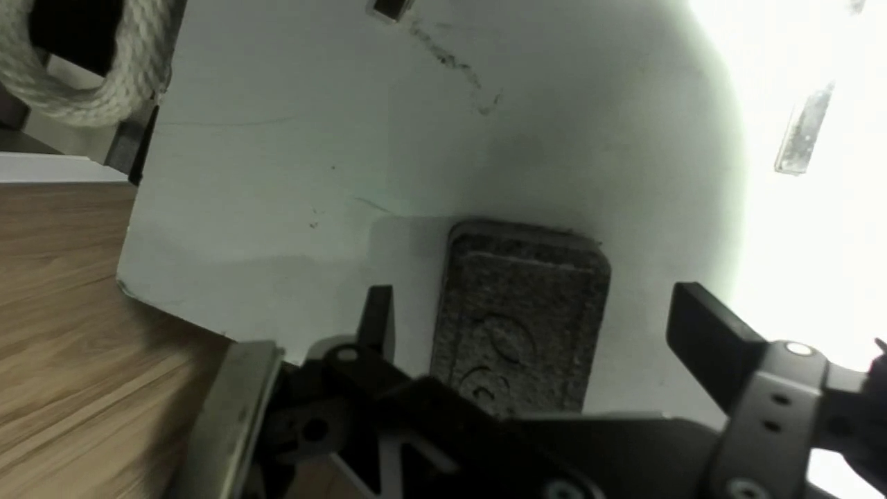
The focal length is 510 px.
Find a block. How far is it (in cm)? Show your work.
Location: (522, 321)
Edges: (437, 309), (598, 333)
Apparent span = sqrt((598 - 437)^2 + (333 - 309)^2) = 163 px
Actual span ≈ 5.1 cm
Distance from the camera = focal length * actual span / apparent span = 510 * 5.1 / 163 = 16.0 cm
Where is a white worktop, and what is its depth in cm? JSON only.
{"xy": [277, 187], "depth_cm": 18.8}
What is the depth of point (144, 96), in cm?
21.5
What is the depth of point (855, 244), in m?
0.171
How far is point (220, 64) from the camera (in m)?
0.183
